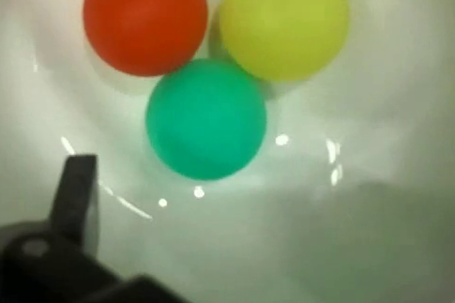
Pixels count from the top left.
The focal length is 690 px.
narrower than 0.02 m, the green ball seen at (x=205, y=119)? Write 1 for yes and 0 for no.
0
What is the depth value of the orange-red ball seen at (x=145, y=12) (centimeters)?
20.9 cm
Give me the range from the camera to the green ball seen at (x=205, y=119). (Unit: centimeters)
21.6 cm
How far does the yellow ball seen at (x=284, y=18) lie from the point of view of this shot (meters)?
0.209 m
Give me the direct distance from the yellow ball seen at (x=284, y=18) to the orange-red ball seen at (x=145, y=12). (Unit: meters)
0.042 m
